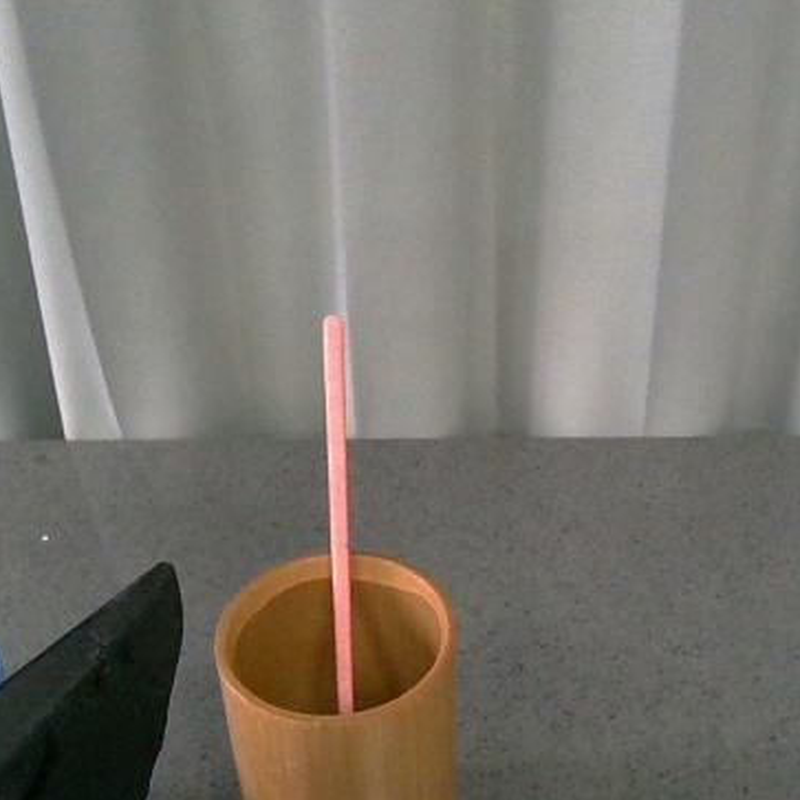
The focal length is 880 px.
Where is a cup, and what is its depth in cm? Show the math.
Pixel: (347, 794)
Edge pixels: (230, 731), (455, 731)
Span in the image = 455 - 230 = 225 px
True span ≈ 7.5 cm
Distance from the camera = focal length · true span / span in the image = 880 · 7.5 / 225 = 29.3 cm
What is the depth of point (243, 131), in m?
0.55
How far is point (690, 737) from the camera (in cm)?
41.3
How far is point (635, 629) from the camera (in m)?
0.47
